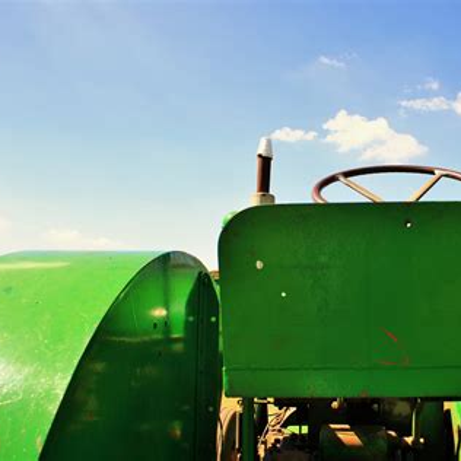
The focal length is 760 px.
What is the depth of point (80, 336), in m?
1.389
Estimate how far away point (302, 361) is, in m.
1.442
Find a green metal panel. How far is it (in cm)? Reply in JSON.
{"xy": [374, 299], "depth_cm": 141.8}
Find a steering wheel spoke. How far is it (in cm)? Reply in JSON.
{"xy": [359, 188], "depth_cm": 192.8}
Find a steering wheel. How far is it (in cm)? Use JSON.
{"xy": [397, 168], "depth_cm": 197.3}
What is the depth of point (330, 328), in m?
1.430
